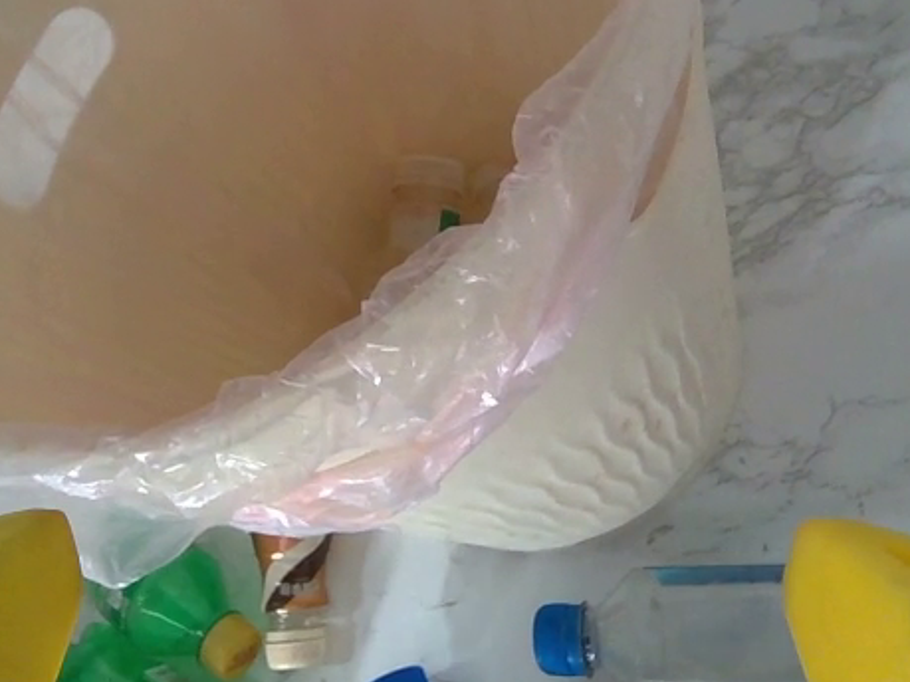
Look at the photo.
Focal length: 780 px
<question>Along the camera's left-right direction, which way would the blue-capped bottle located at <694, 637> have to move to get closer to the green bottle located at <175, 615>: left or right?
(A) right (B) left</question>
<answer>B</answer>
<question>If you stuck a marker halfway between the blue-capped bottle located at <694, 637> and the green bottle located at <175, 615>, which side of the marker would the blue-capped bottle located at <694, 637> be on, left or right?
(A) right (B) left</question>
<answer>A</answer>
